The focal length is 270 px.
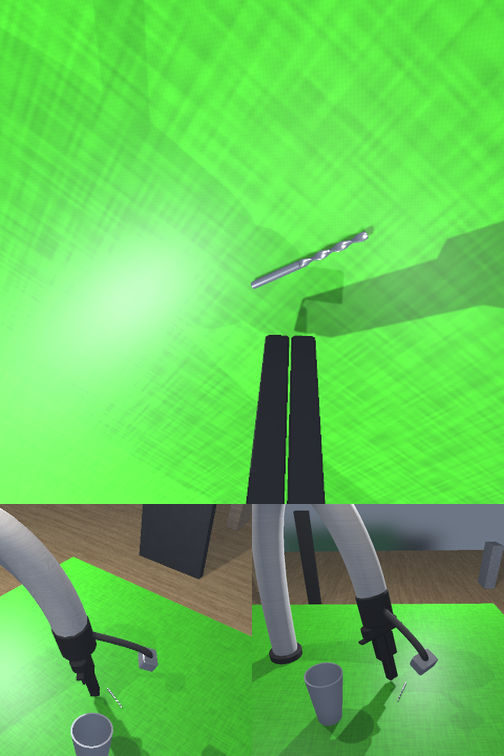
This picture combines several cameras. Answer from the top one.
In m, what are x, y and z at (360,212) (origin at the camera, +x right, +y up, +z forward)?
(0.048, 0.017, 0.112)

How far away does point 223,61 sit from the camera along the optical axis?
0.10 m

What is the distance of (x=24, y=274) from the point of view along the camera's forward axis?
0.18 metres

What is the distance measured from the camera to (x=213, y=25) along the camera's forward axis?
0.330 ft

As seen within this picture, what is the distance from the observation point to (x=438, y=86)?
0.09 m

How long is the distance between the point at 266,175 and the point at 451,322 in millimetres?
114

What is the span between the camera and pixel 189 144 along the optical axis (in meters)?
0.12

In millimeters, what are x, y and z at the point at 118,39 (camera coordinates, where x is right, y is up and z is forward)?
(-49, 81, 112)

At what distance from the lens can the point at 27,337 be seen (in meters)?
0.21

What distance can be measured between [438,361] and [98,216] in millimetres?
191

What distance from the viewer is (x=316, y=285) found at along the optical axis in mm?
133

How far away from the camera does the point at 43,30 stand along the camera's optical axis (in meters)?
0.12

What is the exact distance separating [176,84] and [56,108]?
56 millimetres

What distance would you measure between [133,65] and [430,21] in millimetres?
109

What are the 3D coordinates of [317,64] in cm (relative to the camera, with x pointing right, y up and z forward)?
(2.5, 6.8, 9.5)

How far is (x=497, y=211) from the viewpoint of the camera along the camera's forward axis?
96mm

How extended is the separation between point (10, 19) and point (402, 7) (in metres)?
0.15
